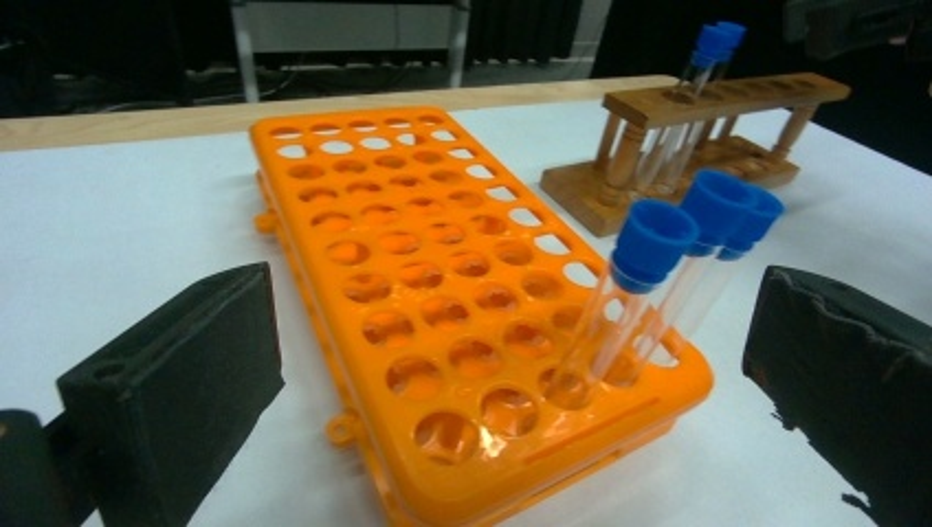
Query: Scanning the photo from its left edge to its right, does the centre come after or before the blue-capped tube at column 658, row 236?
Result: before
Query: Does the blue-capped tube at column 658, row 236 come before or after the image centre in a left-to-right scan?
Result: after
